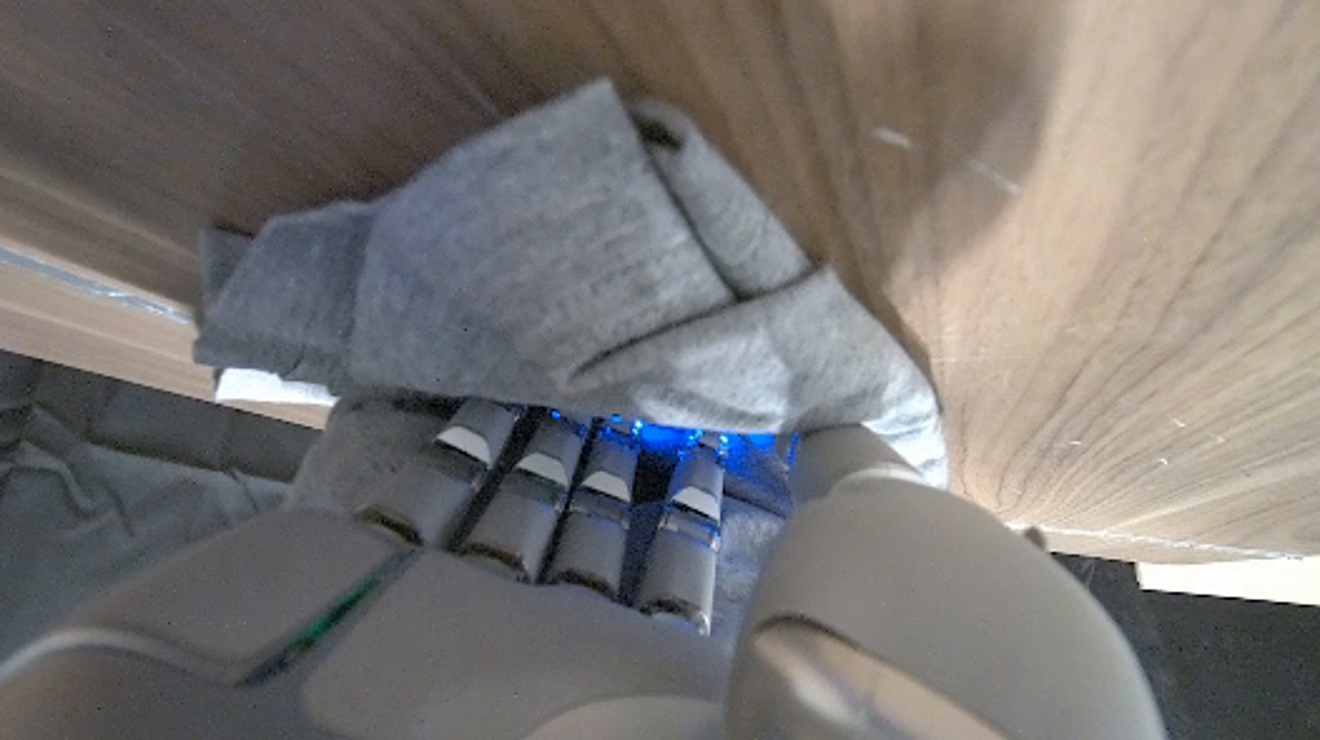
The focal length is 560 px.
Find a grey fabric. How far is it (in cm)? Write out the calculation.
Location: (575, 274)
Opposite edges: (566, 406), (614, 91)
Span in pixels = √((614 - 566)² + (406 - 91)²) = 319 px
True span ≈ 4.7 cm
Distance from the camera = focal length · true span / span in pixels = 560 · 4.7 / 319 = 8.3 cm
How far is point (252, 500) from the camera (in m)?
0.465
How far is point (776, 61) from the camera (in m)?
0.062
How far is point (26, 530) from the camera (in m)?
0.349
